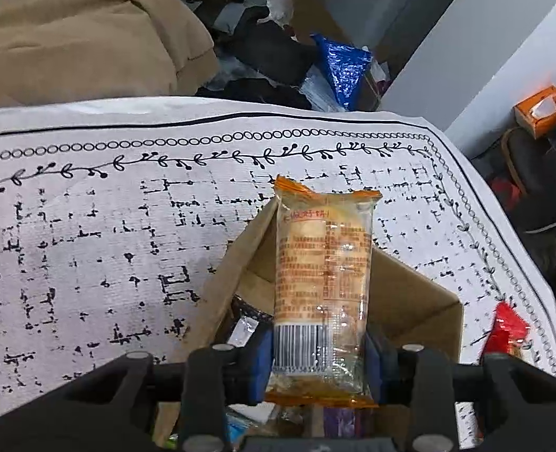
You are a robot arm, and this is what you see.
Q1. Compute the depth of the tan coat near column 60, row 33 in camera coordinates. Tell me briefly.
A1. About 17.2 inches from the camera.

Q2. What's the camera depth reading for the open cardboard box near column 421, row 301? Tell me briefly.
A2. 10.4 inches.

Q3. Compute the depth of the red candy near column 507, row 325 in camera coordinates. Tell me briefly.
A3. About 6.5 inches from the camera.

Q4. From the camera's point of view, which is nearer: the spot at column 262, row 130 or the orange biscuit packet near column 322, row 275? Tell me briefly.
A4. Pretty sure it's the orange biscuit packet near column 322, row 275.

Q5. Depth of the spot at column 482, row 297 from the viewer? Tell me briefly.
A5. Its depth is about 15.7 inches.

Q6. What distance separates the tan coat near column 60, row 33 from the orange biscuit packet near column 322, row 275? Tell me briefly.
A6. Close to 20.7 inches.

